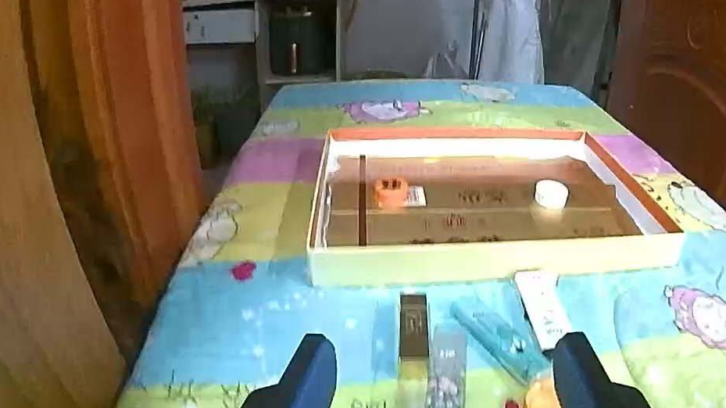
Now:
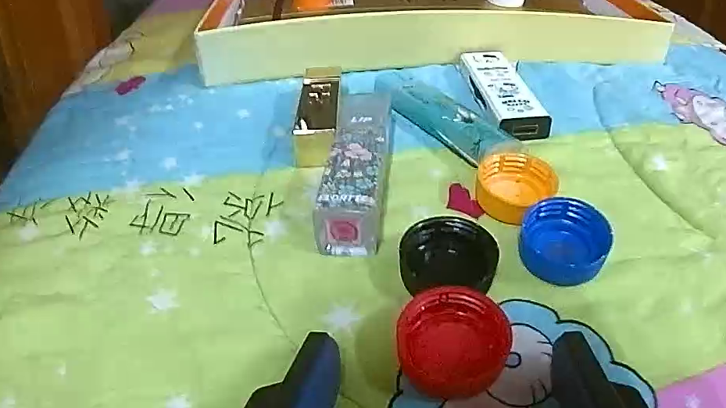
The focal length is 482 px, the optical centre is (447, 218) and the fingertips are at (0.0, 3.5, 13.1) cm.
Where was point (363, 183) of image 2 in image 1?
out of view
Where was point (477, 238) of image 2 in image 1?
out of view
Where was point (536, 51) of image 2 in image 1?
[573, 268]
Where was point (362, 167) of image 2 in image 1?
[451, 398]
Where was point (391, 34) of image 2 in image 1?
[461, 259]
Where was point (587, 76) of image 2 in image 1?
[611, 288]
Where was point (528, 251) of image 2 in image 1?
out of view
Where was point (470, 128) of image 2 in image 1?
[521, 358]
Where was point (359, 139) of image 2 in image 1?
[447, 373]
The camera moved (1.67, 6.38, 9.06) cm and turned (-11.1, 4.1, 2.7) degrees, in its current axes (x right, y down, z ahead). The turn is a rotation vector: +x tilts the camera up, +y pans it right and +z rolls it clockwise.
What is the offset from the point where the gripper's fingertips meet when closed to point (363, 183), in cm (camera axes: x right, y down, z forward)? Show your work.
Same point in image 1: out of view, so can't triangulate
Depth ≈ 15.4 cm
Right of the camera = (x - centre x) × depth / focal length = (363 - 447) × 15.4 / 482 = -2.7 cm
Down from the camera = (y - centre y) × depth / focal length = (183 - 218) × 15.4 / 482 = -1.1 cm
From the fingertips = (right, down, depth) - fingertips = (-2.7, -1.1, 15.4) - (0.0, 3.5, 13.1) = (-2.7, -4.6, 2.3) cm
Between the fingers? no
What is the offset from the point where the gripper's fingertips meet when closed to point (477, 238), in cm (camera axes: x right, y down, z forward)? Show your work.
Same point in image 1: out of view, so can't triangulate
Depth ≈ 14.9 cm
Right of the camera = (x - centre x) × depth / focal length = (477 - 447) × 14.9 / 482 = 0.9 cm
Down from the camera = (y - centre y) × depth / focal length = (238 - 218) × 14.9 / 482 = 0.6 cm
From the fingertips = (right, down, depth) - fingertips = (0.9, 0.6, 14.9) - (0.0, 3.5, 13.1) = (0.9, -2.9, 1.8) cm
Between the fingers? no
